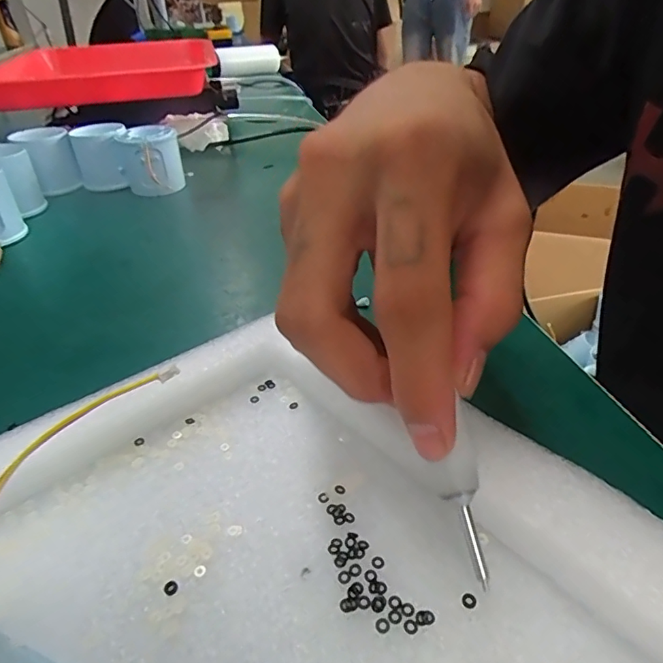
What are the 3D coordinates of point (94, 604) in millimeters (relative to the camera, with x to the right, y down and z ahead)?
(-68, 79, 142)

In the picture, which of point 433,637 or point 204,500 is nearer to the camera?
point 433,637

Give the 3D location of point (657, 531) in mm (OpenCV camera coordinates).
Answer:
(89, 55, 134)

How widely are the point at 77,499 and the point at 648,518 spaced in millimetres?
180

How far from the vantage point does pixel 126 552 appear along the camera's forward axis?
155 mm

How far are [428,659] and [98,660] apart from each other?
87 millimetres

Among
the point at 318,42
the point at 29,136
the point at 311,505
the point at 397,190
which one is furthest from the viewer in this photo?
the point at 318,42

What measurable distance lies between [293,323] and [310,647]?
0.284 feet

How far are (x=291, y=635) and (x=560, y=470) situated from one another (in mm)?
93

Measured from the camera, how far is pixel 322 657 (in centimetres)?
12.9

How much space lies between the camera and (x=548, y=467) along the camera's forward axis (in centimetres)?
15.3

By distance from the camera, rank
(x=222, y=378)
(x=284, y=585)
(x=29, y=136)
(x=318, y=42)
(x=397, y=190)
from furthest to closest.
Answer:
(x=318, y=42)
(x=29, y=136)
(x=222, y=378)
(x=284, y=585)
(x=397, y=190)

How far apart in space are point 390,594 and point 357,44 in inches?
69.40

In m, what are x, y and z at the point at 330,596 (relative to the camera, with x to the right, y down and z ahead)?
(0.000, 0.077, 0.142)

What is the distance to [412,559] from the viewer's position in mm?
149

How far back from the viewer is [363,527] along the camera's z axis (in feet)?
0.522

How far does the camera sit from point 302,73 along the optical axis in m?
1.624

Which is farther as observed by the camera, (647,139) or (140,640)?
(647,139)

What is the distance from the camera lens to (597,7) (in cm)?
23.9

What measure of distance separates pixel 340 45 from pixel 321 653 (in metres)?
1.729

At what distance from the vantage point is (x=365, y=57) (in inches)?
64.52

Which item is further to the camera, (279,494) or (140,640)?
(279,494)

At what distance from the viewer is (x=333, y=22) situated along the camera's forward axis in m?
1.508
